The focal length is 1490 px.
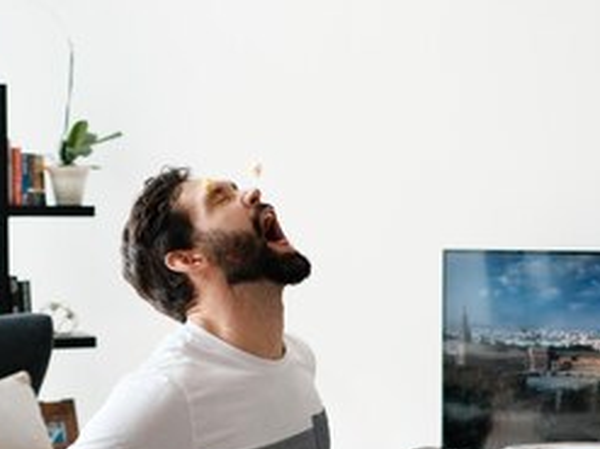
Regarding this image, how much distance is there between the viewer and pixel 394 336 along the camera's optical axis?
224 inches

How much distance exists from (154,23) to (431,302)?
1653mm

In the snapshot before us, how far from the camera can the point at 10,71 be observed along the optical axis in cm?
652

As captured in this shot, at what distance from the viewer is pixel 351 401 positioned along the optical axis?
579 cm

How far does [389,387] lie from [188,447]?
3743 millimetres

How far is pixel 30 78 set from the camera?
647cm

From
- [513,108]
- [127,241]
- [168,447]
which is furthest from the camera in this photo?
[513,108]

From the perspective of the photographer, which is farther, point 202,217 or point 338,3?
point 338,3

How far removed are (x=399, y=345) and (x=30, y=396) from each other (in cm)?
173

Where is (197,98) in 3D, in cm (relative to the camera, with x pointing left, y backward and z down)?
(41, -610, -51)

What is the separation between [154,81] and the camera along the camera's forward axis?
20.3 feet

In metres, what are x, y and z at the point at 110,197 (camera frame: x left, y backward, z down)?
(0.78, -6.30, -0.11)

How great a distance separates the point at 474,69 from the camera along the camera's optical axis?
5531mm

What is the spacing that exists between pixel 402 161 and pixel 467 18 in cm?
59

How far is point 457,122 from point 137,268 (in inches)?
131

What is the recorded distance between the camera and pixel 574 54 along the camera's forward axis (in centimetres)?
535

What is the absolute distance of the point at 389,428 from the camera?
572cm

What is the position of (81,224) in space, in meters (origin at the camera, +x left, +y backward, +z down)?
(0.91, -6.38, 0.00)

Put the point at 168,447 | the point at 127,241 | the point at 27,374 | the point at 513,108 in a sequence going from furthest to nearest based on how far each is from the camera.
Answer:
the point at 513,108 → the point at 27,374 → the point at 127,241 → the point at 168,447

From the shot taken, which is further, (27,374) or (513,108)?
(513,108)

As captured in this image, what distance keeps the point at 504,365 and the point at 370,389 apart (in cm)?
67

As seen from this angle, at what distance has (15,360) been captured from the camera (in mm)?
4526

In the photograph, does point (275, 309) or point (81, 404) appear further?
point (81, 404)
